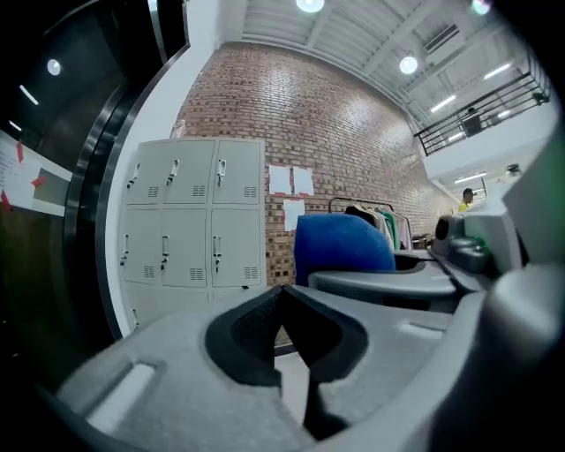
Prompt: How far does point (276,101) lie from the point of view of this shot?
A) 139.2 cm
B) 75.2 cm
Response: A

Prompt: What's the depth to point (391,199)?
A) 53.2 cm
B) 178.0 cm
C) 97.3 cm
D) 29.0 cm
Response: B

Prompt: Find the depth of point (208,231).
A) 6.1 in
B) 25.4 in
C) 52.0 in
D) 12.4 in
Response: B

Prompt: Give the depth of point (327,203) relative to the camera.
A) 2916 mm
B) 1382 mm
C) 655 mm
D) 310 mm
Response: B

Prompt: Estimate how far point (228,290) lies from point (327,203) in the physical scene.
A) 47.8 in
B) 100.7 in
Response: A

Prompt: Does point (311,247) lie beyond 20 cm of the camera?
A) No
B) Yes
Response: A

